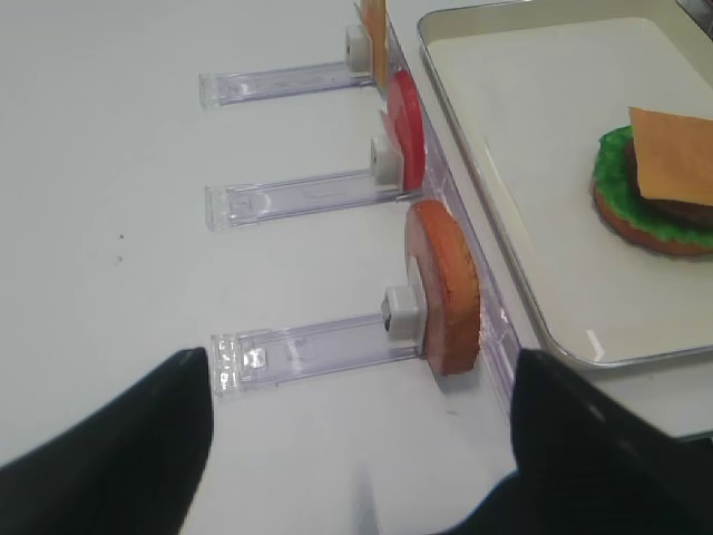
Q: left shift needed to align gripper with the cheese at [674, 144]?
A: no
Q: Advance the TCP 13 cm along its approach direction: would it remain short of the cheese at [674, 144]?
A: yes
